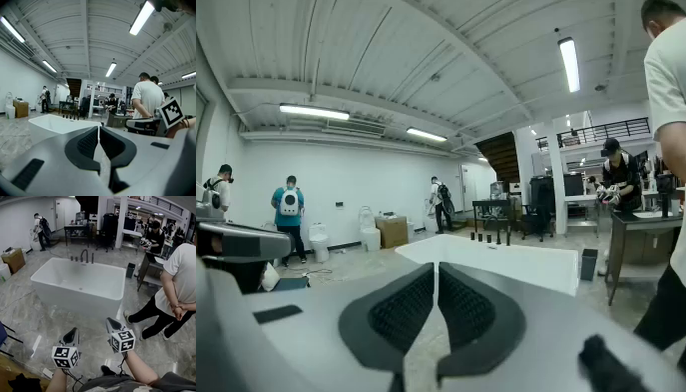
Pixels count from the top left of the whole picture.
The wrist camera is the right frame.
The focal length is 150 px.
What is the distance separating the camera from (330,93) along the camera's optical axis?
179.2cm

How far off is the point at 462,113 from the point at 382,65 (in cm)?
217.8

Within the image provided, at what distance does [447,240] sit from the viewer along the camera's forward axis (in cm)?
187.8

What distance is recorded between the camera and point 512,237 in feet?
10.990

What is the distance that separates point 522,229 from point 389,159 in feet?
13.786

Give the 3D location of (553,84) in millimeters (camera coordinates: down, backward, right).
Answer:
(-2102, -2092, 2179)

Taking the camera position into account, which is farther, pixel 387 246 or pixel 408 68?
pixel 387 246

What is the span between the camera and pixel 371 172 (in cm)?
396.3

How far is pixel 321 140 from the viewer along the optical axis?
3024 mm

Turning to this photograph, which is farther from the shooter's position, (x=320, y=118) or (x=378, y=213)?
(x=378, y=213)

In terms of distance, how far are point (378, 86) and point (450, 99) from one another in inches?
55.08

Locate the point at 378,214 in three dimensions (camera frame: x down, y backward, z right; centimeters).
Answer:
(48.6, -373.4, -159.6)

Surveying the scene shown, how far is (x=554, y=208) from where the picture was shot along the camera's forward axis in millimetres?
3107

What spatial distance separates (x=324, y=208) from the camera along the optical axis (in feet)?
10.213

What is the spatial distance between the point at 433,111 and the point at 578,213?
430.6 centimetres

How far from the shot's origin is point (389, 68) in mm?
1719
